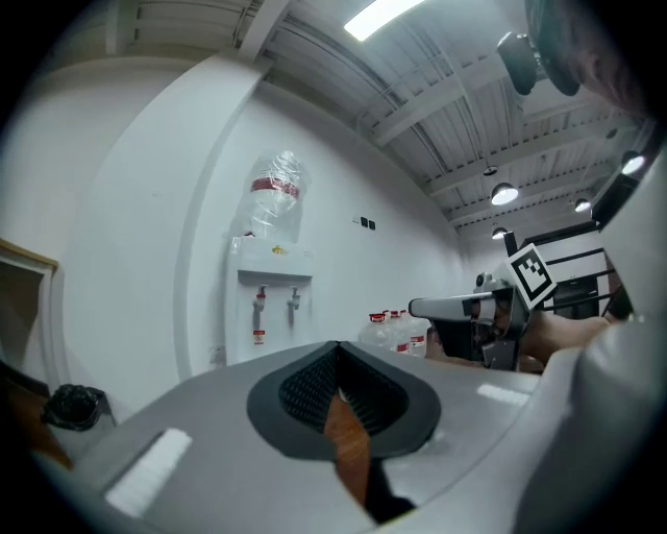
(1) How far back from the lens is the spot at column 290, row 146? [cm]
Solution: 110.1 centimetres
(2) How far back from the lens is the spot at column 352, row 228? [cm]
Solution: 138.7 centimetres
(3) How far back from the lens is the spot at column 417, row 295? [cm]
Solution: 198.6 centimetres
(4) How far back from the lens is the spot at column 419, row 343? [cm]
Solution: 128.9 centimetres
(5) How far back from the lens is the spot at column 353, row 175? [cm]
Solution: 154.4 centimetres
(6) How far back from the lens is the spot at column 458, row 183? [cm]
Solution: 256.2 centimetres
